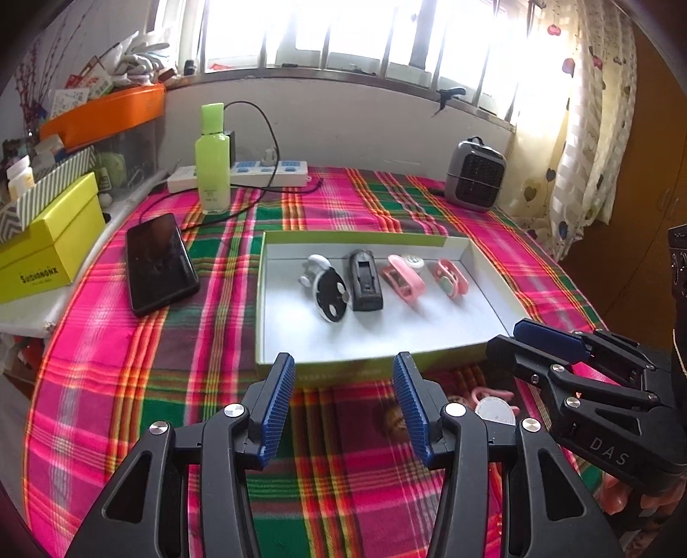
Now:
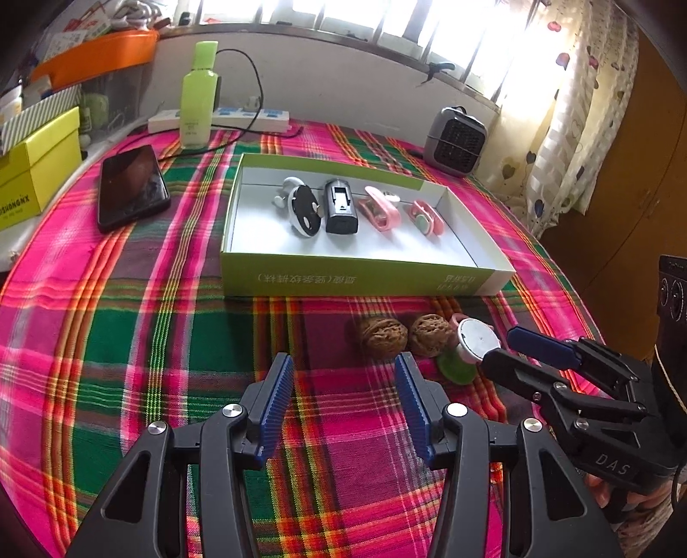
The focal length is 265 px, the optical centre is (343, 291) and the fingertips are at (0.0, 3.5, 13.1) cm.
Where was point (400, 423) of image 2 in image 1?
[420, 492]
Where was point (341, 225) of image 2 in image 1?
[367, 304]
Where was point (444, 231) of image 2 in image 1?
[469, 290]
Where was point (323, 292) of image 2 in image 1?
[352, 380]
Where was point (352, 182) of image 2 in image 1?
[376, 249]
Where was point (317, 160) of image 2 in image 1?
[339, 225]
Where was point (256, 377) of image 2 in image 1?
[296, 461]
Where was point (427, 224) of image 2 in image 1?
[452, 286]
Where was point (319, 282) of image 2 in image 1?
[348, 375]
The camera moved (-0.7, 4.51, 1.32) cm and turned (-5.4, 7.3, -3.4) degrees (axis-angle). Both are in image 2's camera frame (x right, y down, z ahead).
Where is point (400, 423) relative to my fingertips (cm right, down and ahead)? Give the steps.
Same point in image 1: (420, 492)
Lens distortion: too large to triangulate
Depth ≈ 13.2 cm
Right of the camera ≈ 3.2 cm
Down from the camera ≈ 7.3 cm
From the fingertips = (right, down, depth) - fingertips = (3.2, 7.3, 13.2) - (0.0, 3.5, 13.1) = (3.2, 3.8, 0.1) cm
Would closing now pinch that exact spot? no
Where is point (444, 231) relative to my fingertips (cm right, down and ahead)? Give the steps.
Same point in image 1: (469, 290)
Lens distortion: too large to triangulate
Depth ≈ 28.3 cm
Right of the camera ≈ 11.6 cm
Down from the camera ≈ -6.9 cm
From the fingertips = (right, down, depth) - fingertips = (11.6, -6.9, 28.3) - (0.0, 3.5, 13.1) = (11.6, -10.4, 15.2) cm
Would closing now pinch that exact spot? no
